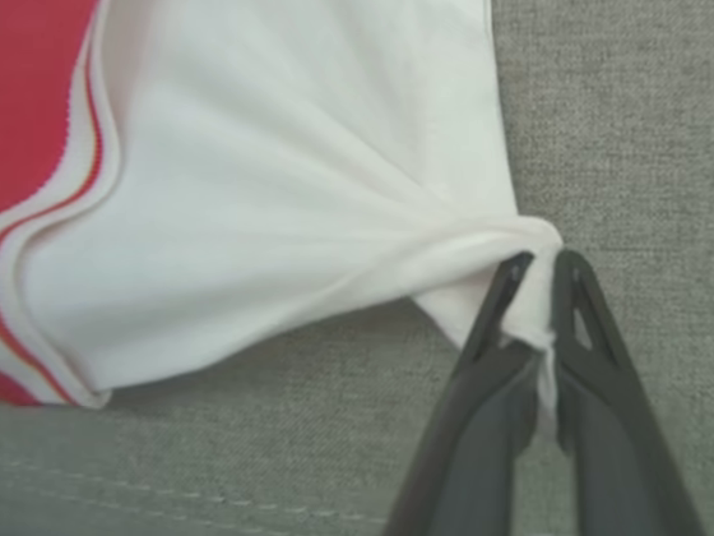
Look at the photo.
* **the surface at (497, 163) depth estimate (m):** 0.127
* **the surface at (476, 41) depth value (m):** 0.134
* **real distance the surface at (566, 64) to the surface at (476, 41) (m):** 0.021
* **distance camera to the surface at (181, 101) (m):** 0.152
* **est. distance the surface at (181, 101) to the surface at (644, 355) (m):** 0.116
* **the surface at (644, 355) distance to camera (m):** 0.124
